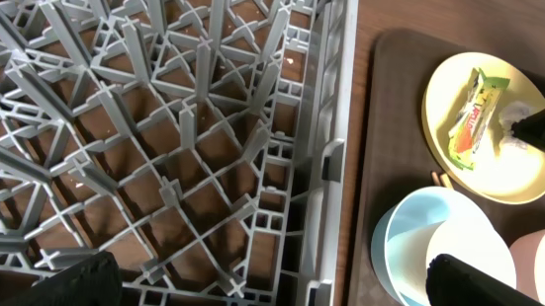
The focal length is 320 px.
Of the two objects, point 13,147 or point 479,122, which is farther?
point 479,122

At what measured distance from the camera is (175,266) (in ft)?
0.874

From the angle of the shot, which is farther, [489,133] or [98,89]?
[489,133]

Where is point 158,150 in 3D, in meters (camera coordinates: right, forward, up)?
(-0.103, 0.291, 0.002)

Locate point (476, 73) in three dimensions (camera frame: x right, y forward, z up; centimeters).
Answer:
(24.9, 39.2, 9.7)

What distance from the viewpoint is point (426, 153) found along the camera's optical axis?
36.0cm

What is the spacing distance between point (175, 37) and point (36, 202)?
190mm

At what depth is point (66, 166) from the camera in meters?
0.262

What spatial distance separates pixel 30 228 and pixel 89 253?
0.050 m

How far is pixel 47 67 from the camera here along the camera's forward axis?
0.280m

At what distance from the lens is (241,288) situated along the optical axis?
26.4 centimetres

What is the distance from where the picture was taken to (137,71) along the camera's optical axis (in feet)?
0.920

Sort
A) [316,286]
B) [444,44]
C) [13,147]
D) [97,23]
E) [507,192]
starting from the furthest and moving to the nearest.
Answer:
[444,44]
[507,192]
[97,23]
[13,147]
[316,286]

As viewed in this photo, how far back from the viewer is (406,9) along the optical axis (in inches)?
16.48

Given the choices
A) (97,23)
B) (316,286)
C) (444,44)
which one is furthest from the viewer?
(444,44)

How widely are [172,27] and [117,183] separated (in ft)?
0.530

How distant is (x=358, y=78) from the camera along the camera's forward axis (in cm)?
36.9

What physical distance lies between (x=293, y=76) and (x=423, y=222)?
0.202 m

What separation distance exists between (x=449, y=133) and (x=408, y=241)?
154mm

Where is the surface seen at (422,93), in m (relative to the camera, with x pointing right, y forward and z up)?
(0.178, 0.382, 0.071)

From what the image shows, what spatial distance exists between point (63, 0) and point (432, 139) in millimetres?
392

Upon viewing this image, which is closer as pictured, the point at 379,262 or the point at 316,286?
the point at 316,286

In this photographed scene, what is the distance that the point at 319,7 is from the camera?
349 mm
